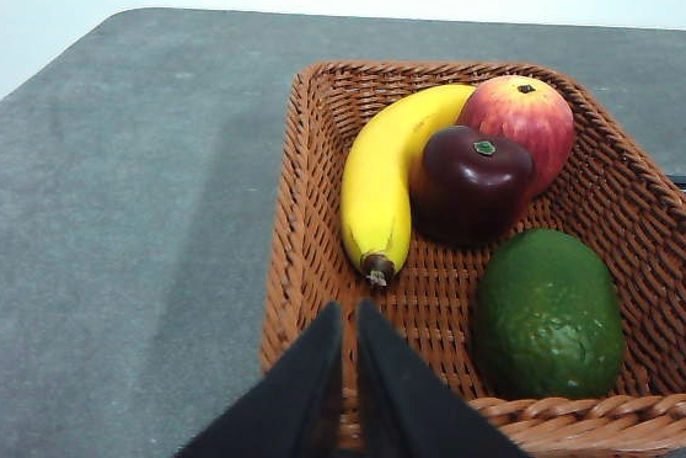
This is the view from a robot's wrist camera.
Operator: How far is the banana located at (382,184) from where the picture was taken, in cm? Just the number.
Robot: 28.8
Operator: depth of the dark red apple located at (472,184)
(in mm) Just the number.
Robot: 272
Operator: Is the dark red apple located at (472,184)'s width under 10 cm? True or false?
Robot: True
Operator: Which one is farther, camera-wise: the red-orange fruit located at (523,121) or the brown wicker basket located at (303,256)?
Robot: red-orange fruit
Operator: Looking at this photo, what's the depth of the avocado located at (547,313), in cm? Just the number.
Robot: 20.9
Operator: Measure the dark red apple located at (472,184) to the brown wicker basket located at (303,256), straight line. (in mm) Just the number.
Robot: 96
